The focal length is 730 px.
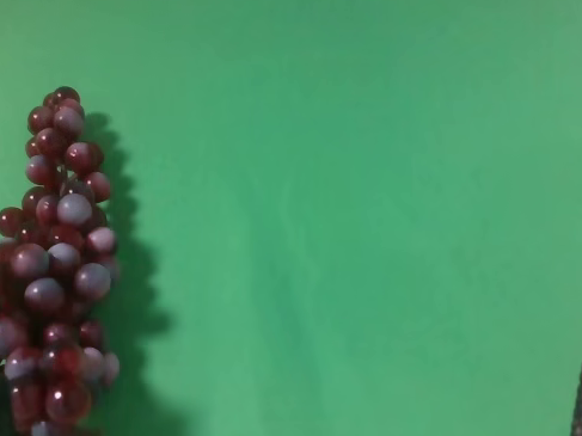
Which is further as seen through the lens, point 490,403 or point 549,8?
point 549,8

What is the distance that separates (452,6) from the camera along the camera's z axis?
22.26 inches

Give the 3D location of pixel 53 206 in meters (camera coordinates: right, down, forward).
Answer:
(-0.135, -0.007, 0.409)

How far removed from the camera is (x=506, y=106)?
0.495 metres

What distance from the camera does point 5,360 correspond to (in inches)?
13.61

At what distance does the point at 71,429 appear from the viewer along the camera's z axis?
331mm

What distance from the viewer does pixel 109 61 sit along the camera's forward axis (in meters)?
0.546

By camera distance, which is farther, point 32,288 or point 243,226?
point 243,226

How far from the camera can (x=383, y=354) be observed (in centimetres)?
38.3

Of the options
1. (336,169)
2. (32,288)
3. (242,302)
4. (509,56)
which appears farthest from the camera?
(509,56)

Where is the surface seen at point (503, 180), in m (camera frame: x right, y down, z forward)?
(0.131, -0.023, 0.454)

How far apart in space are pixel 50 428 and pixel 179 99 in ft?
0.863

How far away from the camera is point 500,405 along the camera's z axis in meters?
0.364

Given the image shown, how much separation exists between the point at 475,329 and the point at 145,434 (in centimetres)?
17.9

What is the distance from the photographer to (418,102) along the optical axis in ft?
1.649

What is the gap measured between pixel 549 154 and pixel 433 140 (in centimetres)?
7.1

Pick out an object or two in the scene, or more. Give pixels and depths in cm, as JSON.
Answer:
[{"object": "grapes", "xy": [49, 271], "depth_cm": 36.8}]

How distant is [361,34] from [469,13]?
8.4 cm
